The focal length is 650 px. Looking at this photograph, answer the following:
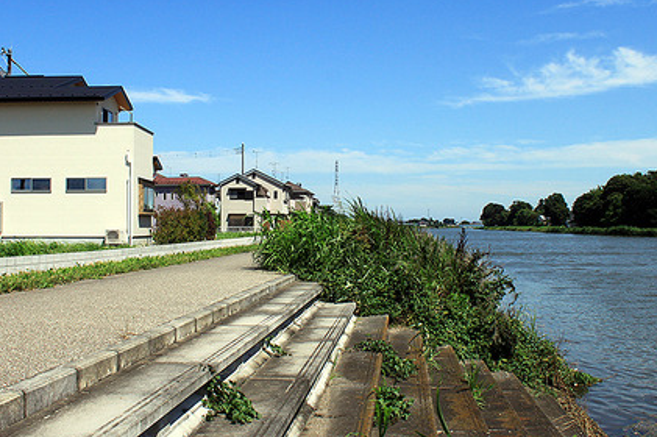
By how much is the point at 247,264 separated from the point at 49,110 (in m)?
15.2

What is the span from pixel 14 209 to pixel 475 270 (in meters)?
20.0

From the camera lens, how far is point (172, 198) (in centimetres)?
6463

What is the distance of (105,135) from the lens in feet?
82.3

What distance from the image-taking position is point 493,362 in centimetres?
921

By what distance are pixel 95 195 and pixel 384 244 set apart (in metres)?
16.2

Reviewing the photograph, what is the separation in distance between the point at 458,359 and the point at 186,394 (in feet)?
17.3

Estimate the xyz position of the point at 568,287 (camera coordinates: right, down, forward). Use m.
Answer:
(8.03, 2.31, 22.27)

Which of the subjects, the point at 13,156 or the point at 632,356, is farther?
the point at 13,156

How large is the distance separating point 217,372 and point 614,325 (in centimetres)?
1311

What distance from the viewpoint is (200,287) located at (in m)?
9.39

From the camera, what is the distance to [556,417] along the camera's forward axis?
7.47 meters

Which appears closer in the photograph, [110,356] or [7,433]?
[7,433]

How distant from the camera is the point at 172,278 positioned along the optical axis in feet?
36.5

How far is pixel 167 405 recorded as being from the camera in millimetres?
3349

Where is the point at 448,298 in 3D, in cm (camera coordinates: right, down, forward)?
(190, 127, 1049)

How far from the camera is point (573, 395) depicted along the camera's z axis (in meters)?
9.12

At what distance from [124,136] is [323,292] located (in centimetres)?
1768

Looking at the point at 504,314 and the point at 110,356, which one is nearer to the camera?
the point at 110,356

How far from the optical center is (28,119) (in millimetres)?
25429

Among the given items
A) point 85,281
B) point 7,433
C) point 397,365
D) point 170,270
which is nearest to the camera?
point 7,433

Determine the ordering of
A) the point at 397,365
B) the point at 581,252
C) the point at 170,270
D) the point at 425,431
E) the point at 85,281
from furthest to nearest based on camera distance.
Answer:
the point at 581,252 > the point at 170,270 > the point at 85,281 > the point at 397,365 > the point at 425,431

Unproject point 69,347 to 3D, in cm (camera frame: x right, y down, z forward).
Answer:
(-189, 93, 473)
